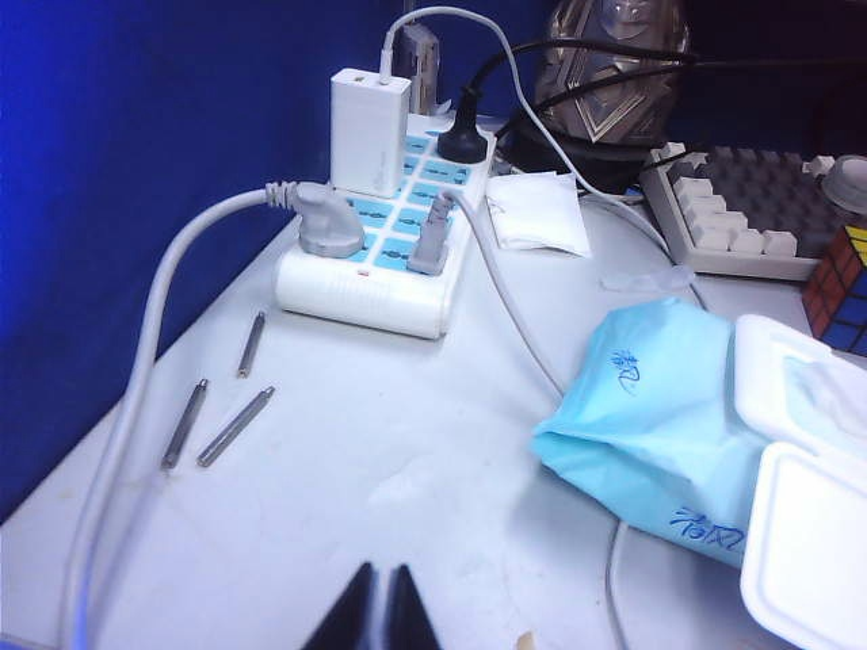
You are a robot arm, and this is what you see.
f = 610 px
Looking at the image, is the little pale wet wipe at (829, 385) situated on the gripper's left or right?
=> Should be right.
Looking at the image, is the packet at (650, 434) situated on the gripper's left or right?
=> Should be right.
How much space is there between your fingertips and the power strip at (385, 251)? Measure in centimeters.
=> It measures 26.9 cm.
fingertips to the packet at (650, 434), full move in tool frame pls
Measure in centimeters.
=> You'd move 8.6 cm right, 6.9 cm down and 12.0 cm forward.
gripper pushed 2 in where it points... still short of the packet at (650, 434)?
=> yep
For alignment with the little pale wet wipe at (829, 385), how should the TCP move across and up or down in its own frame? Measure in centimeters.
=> Move 16.9 cm right and 6.8 cm down.
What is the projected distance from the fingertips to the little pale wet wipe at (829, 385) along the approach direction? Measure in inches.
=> Around 6.0 in forward.
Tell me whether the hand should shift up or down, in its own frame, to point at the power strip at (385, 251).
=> It's down in the gripper's frame.
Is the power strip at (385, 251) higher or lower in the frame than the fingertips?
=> In the frame, the power strip at (385, 251) appears higher than the fingertips.
